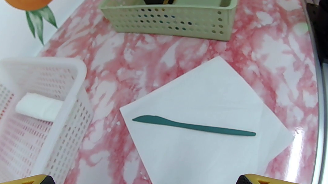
The white paper napkin near [202, 163]: nearer than 0.14 m to the end effector's fingertips? -> no
How far must I translate sideways so my jaws align with the slim teal knife near [195, 125]? Round it. -> right: 0.09 m
